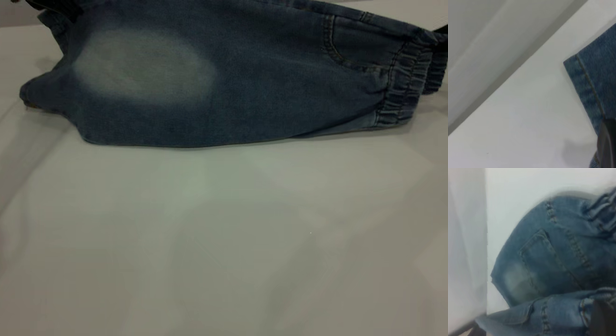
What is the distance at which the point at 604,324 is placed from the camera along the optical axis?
0.095m

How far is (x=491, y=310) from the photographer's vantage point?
30.64 inches

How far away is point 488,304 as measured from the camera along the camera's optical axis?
770 mm

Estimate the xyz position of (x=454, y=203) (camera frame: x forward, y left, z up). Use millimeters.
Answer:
(403, 136, 85)

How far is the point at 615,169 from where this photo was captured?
174 mm

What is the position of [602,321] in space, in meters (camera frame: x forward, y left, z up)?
(0.097, -0.029, -0.029)

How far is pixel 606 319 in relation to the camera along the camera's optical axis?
0.098 m

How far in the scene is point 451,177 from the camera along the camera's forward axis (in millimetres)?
362

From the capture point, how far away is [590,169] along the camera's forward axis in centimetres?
19.1

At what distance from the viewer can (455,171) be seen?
35.7 centimetres

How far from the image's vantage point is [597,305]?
0.111 metres
